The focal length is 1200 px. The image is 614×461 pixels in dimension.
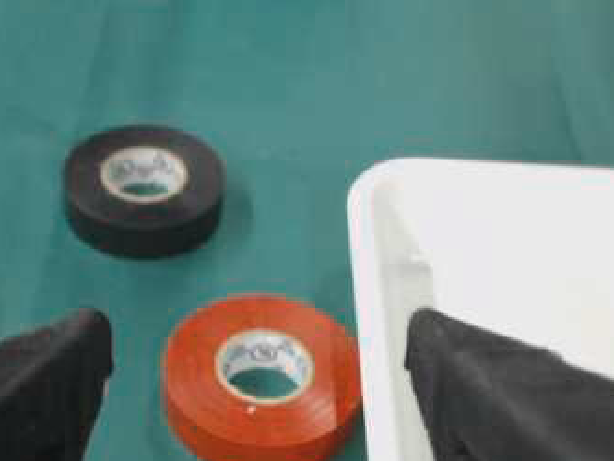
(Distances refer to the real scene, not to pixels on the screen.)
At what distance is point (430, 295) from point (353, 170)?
0.291 feet

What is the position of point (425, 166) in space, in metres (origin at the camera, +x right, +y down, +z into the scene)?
(0.048, -0.026, 0.495)

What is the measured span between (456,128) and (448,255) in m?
0.10

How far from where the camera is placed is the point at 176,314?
481 mm

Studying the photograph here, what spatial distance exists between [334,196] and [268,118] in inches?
2.59

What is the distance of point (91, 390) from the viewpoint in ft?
0.47

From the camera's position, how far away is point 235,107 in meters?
0.59

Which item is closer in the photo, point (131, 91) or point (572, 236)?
point (572, 236)

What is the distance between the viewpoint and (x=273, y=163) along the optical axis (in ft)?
1.85

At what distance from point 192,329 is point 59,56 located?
0.22 meters

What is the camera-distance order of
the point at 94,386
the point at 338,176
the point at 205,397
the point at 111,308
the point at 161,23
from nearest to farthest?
the point at 94,386, the point at 205,397, the point at 111,308, the point at 338,176, the point at 161,23

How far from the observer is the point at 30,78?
0.60 m

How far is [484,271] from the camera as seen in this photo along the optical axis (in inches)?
20.30

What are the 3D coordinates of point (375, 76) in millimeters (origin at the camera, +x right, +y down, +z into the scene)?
(35, -80, 630)

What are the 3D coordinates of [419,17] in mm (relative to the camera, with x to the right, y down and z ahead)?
(63, -119, 679)

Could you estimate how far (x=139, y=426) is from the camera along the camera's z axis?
435 millimetres

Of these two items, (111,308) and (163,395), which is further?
(111,308)

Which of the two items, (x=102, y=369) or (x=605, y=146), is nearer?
(x=102, y=369)

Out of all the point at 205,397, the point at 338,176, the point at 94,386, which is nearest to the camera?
the point at 94,386

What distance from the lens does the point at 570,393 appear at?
113mm

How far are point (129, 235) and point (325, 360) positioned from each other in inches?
4.06

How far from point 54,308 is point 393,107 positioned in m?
0.22

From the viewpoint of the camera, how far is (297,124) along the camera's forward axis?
58.9cm
